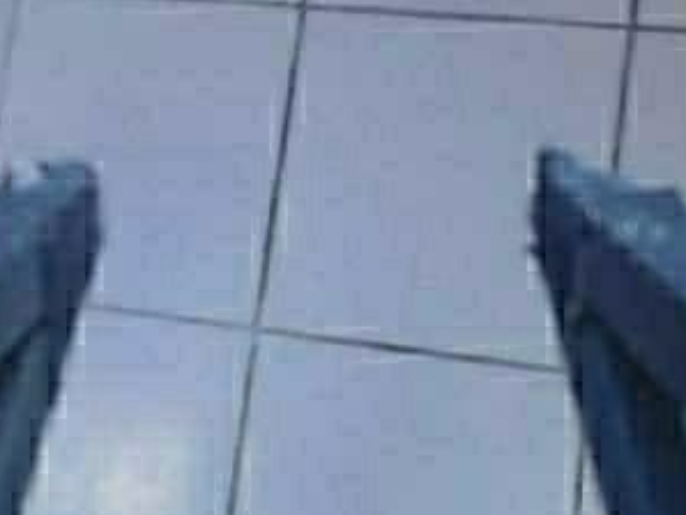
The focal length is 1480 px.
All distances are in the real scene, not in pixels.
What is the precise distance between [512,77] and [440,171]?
0.334ft

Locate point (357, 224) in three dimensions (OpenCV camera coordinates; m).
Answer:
(0.013, -0.029, 1.288)

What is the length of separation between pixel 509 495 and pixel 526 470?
25 mm

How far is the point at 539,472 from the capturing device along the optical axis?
1.237m

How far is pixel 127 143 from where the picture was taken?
135.0 cm

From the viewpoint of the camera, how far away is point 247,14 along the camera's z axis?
1329 millimetres

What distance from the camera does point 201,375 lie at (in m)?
1.315

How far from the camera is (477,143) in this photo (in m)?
1.266

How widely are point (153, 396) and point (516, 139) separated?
0.391 metres

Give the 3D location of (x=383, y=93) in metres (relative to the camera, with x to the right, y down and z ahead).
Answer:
(0.035, -0.144, 1.291)

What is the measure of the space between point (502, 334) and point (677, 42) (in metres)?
0.286

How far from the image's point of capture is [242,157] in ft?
4.332

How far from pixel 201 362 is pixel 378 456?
0.582 ft

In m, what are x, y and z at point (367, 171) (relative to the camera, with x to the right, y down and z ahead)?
(0.021, -0.075, 1.289)

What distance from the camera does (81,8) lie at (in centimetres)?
137.1

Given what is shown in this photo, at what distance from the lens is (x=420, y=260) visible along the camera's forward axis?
1.272 meters

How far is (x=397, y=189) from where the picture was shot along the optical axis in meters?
1.281

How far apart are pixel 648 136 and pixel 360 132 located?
24.8cm
